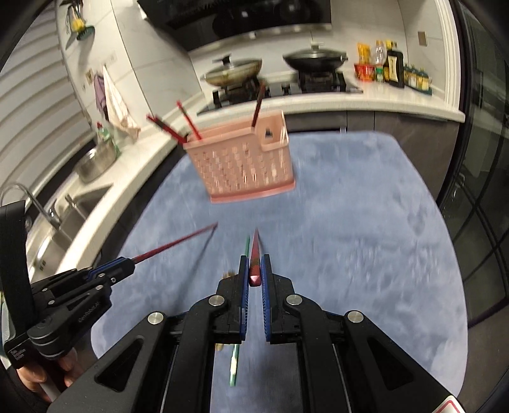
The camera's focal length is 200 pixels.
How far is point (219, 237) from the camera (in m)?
0.357
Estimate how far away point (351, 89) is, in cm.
64.7
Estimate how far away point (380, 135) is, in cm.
46.5
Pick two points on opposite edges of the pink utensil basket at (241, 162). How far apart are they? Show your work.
Actual size: about 16.3 cm
Edge pixels: (231, 121), (250, 199)
Size in pixels = sqrt((250 - 231)^2 + (199 - 121)^2) = 80 px
